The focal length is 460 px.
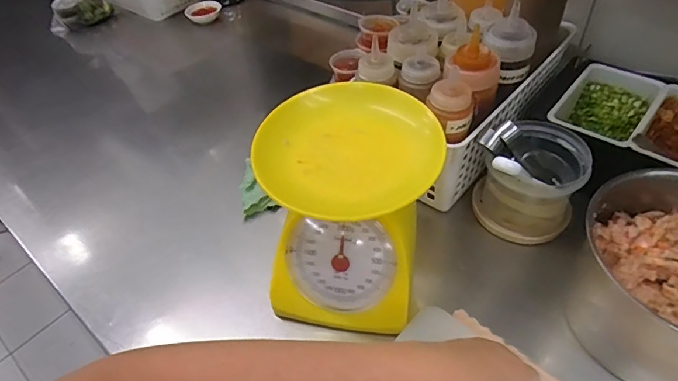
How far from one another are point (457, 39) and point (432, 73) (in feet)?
0.227

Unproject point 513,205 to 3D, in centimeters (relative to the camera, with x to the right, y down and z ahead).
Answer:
(19.9, 1.7, 52.6)

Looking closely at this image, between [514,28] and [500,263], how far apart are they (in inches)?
10.43

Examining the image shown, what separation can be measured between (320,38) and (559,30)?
1.504 feet

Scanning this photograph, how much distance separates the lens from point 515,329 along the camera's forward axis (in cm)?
51.9

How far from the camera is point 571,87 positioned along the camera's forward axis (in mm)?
562

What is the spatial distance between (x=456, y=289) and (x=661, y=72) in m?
0.361

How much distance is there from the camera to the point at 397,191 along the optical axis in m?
0.369

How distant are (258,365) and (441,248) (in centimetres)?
31.2

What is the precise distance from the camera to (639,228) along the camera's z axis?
405 millimetres

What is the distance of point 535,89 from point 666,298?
0.291m

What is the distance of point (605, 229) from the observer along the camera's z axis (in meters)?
0.424

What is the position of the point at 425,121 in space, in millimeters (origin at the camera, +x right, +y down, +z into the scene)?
(73, -58, 387)

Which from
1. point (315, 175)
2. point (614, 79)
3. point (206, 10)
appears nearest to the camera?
point (315, 175)

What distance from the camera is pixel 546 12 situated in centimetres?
54.5

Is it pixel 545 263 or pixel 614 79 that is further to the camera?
pixel 614 79

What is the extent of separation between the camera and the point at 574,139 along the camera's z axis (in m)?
0.495

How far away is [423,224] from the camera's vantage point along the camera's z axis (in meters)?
0.566

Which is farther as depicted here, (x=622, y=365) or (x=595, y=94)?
(x=595, y=94)

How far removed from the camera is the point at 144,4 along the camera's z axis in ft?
3.062

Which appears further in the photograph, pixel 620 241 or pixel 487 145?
pixel 487 145

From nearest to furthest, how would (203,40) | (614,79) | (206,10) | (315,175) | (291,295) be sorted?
(315,175)
(291,295)
(614,79)
(206,10)
(203,40)

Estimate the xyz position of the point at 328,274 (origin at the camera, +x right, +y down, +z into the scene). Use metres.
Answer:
(-0.011, 0.083, 0.455)
